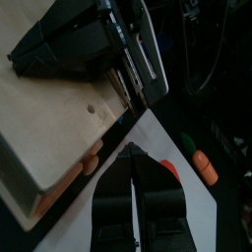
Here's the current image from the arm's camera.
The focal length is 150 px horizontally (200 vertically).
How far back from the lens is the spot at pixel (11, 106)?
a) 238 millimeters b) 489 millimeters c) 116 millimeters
c)
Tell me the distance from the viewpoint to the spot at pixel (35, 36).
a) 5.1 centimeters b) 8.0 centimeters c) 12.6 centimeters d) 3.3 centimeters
c)
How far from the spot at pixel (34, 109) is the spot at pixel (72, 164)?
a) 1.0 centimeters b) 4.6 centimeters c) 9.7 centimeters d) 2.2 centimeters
b)
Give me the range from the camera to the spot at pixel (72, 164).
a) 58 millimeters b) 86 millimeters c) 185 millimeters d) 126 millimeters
d)
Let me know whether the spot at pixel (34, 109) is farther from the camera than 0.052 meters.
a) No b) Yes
b)
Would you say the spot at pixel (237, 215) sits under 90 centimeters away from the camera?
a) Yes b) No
a)
